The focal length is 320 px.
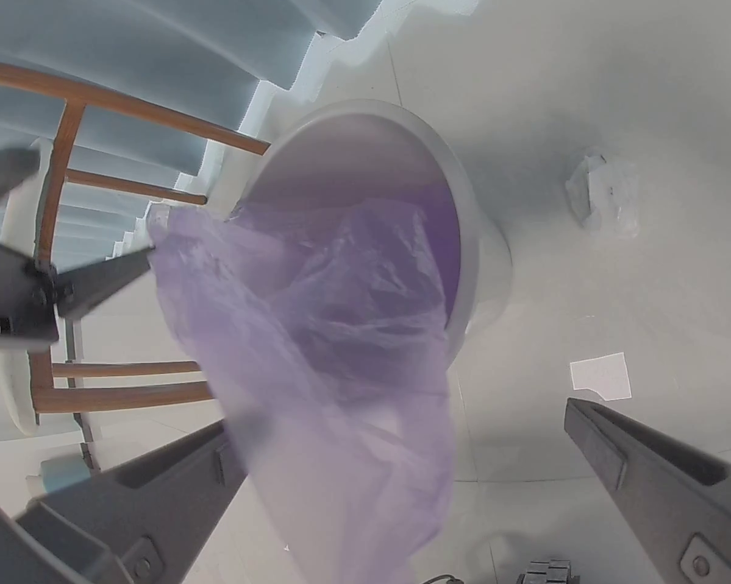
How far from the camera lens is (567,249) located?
12.42 inches

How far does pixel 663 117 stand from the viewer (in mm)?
231

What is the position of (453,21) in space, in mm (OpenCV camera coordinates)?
(128, -440, 391)

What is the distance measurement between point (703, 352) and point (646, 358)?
0.227 ft

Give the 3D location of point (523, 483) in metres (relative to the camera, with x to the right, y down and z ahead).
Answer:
(0.193, 0.255, 0.346)

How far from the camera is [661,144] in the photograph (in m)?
0.24

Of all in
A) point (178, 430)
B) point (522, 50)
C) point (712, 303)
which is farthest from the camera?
point (178, 430)

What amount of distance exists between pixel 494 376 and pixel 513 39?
0.48 m

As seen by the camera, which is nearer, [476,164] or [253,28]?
[476,164]

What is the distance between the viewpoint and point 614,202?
0.778 feet

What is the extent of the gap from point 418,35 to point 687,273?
0.54 m

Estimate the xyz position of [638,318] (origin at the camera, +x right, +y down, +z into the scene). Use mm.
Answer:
(297, 37, 268)

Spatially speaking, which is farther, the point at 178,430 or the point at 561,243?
the point at 178,430

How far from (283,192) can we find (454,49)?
1.243 feet

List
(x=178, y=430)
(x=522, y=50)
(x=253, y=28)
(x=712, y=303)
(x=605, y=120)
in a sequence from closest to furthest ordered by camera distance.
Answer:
(x=712, y=303), (x=605, y=120), (x=522, y=50), (x=253, y=28), (x=178, y=430)

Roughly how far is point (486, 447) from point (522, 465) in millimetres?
52

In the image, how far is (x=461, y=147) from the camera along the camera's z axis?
0.39m

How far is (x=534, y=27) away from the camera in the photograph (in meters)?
0.32

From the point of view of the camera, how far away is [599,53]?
267 mm

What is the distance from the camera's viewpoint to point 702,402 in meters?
0.22

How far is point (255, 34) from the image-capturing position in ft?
1.53

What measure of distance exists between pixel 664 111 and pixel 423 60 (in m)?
0.37

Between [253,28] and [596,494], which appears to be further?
[253,28]
